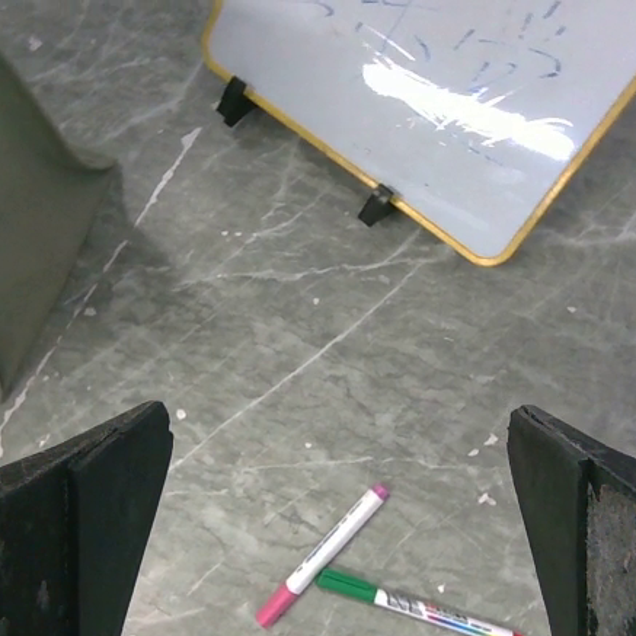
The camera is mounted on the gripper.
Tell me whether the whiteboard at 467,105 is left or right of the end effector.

right

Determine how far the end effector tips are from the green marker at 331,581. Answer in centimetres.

roughly 27.5 centimetres

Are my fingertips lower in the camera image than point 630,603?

no

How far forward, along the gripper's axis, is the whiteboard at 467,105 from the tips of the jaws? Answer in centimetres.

roughly 29.1 centimetres

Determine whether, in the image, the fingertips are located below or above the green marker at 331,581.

above

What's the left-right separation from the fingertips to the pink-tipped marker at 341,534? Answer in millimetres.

10 millimetres left

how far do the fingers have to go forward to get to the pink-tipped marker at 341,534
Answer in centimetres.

roughly 6.6 centimetres

